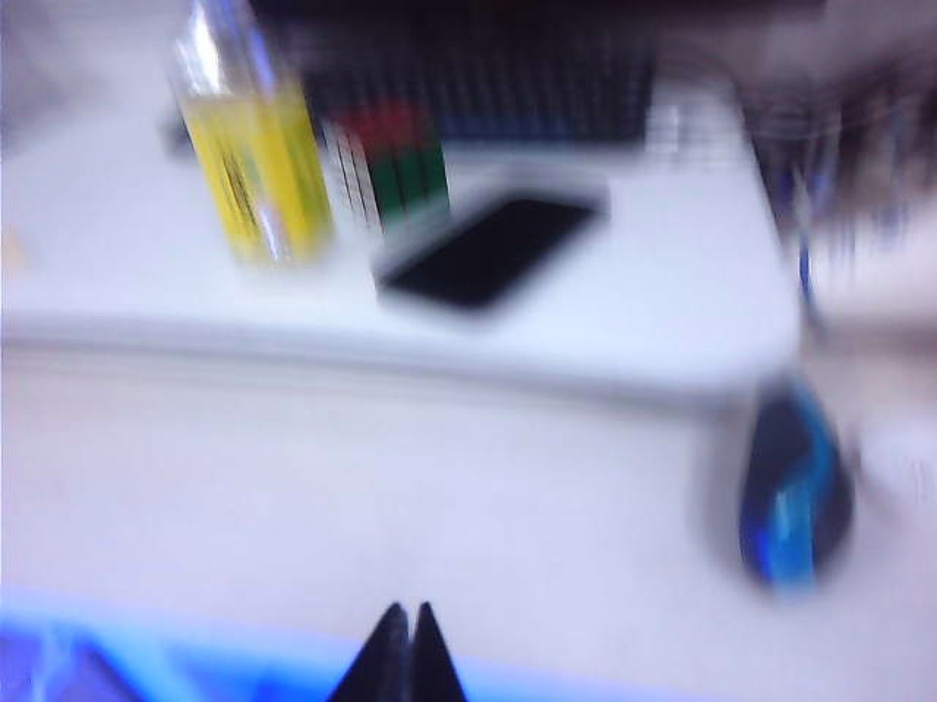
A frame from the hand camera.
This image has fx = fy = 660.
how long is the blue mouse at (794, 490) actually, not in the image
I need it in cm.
8.1 centimetres.
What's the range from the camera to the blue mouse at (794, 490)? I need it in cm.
24.5 centimetres.
